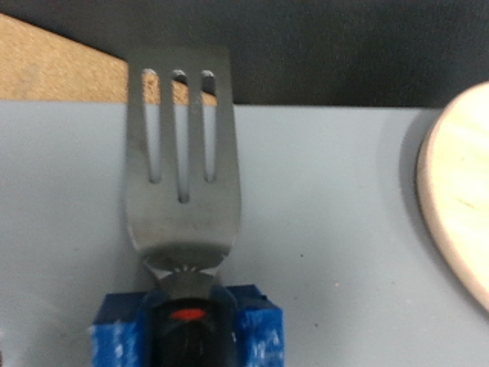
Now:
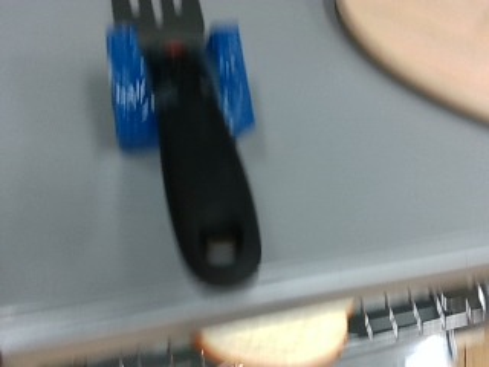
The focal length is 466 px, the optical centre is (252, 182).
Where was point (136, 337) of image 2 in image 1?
out of view
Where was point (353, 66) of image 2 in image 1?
[431, 288]
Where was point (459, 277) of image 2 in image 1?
out of view
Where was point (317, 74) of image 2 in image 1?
[381, 297]
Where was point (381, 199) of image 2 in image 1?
out of view
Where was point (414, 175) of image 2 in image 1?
out of view
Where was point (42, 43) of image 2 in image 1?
[26, 234]
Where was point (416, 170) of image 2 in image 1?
out of view
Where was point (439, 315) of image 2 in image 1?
out of view
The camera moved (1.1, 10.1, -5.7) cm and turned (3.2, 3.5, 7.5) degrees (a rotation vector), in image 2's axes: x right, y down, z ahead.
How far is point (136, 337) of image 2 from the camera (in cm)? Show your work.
Same point in image 1: out of view, so can't triangulate
Depth ≈ 18.4 cm
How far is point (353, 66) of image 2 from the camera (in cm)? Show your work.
Same point in image 1: (431, 288)
Lens distortion: small
Without the rotation = (431, 288) rotated by (-3.2, -3.5, -7.5) degrees = (415, 291)
Shift in y = 291 − 66 = 225 px
Pixels from centre = 291 − 182 = 109 px
Depth = (focal length × move down − pixels from centre × move ahead) / shift = (466 × 10.1 − 109 × (-5.7)) / 225 = (4706.6 − (-621.3)) / 225 = 5327.9 / 225 = 23.7 cm
